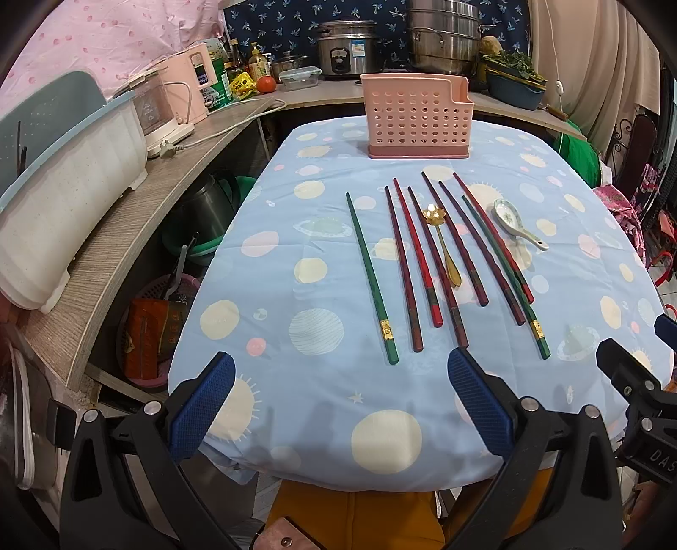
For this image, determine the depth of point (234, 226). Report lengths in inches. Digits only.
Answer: 13.4
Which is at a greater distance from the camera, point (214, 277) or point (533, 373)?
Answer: point (214, 277)
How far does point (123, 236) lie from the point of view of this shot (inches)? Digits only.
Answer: 10.2
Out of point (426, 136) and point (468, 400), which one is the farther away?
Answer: point (426, 136)
